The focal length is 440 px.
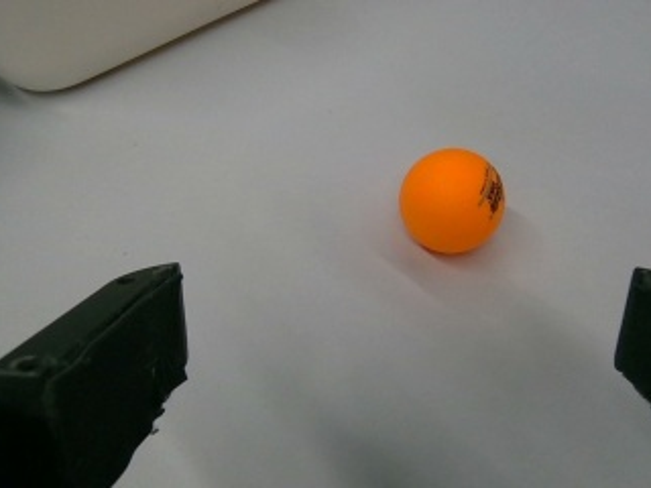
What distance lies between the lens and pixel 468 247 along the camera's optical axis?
162 millimetres

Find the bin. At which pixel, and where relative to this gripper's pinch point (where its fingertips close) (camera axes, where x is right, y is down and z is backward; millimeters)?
(78, 35), offset (-154, -123, -143)

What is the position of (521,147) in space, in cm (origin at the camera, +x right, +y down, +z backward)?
(9.6, -4.7, -20.9)

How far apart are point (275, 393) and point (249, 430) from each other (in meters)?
0.01

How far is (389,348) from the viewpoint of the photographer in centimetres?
15.5

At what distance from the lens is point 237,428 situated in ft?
0.48

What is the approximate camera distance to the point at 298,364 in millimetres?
156

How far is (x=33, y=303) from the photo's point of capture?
18.5cm

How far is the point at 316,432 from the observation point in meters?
0.14

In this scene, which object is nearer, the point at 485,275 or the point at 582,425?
the point at 582,425

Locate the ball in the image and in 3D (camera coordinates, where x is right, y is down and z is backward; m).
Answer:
[452, 200], at (0.045, -0.016, -0.154)

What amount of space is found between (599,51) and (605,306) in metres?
0.18

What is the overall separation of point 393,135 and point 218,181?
3.56 inches

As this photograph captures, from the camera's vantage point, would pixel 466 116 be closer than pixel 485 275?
No

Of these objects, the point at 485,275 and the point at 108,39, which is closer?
the point at 485,275

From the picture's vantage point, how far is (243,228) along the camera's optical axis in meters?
0.20

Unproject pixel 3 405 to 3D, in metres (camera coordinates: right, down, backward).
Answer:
(-0.035, 0.018, -0.051)

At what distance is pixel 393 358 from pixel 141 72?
0.24 metres

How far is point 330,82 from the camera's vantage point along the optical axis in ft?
0.85
